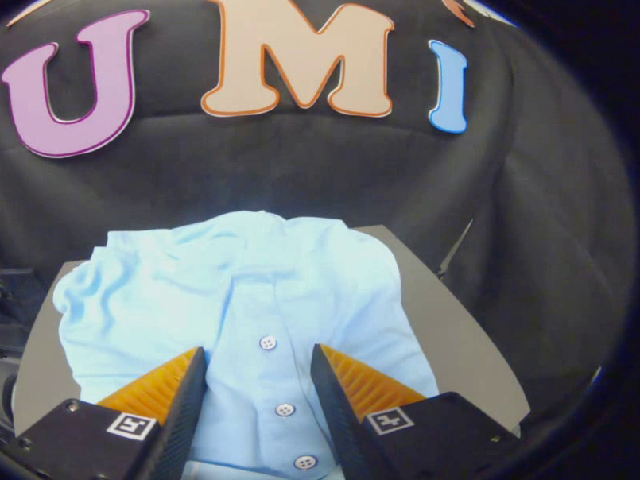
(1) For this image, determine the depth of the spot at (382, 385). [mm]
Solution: 93 millimeters.
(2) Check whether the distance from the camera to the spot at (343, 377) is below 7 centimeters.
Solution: No.
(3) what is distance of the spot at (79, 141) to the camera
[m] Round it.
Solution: 0.24 meters.
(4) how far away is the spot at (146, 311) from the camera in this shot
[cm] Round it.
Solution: 14 centimeters.
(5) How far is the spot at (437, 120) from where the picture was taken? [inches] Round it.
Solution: 19 inches.
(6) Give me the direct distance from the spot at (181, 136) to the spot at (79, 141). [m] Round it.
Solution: 0.18 meters.
